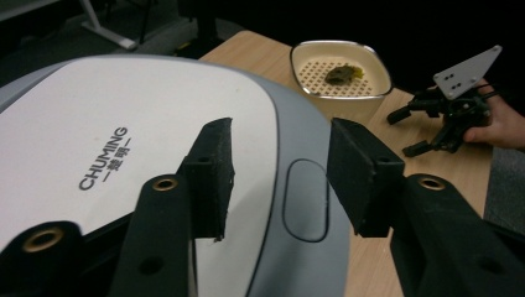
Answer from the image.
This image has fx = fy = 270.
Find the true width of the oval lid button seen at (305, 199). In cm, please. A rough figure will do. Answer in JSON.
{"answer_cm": 2}
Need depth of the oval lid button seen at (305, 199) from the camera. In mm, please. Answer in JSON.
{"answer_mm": 122}
